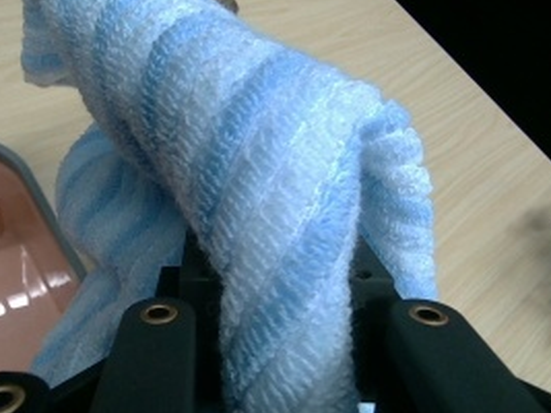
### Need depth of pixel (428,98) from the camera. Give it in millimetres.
526 mm

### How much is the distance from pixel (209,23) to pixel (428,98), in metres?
0.476 m

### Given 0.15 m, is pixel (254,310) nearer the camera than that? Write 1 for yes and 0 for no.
1

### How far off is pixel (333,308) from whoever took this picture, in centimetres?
7.8 cm

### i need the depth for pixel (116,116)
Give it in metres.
0.106 m

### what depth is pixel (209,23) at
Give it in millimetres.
95 mm

